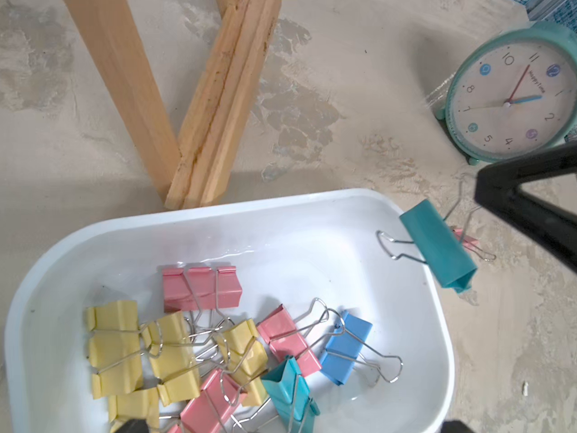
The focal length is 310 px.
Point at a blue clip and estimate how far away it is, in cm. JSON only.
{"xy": [282, 380], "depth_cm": 20.2}
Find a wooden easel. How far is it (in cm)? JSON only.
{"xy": [189, 164], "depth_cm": 18.5}
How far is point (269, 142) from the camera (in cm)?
26.6
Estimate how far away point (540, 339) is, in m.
0.369
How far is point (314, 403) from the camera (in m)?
0.227
